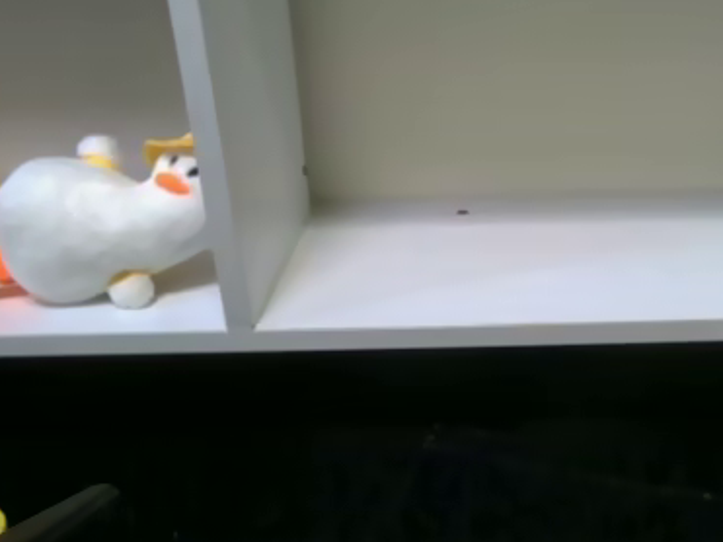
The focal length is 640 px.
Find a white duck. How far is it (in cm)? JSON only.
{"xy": [94, 229], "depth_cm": 31.8}
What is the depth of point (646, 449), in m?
0.352
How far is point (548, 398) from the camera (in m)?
0.392
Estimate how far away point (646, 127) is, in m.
0.460
